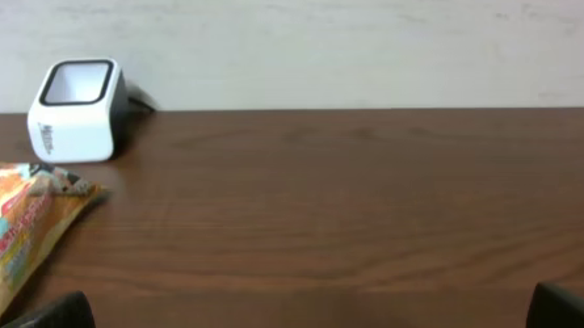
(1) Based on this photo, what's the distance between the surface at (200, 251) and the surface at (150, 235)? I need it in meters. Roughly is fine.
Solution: 0.05
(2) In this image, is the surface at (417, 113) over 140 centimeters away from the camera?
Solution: no
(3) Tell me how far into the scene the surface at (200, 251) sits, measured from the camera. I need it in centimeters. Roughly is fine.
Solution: 36
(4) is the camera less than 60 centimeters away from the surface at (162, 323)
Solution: yes
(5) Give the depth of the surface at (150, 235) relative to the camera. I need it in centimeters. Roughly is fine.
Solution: 38
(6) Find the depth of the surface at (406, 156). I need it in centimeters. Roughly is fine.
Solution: 49
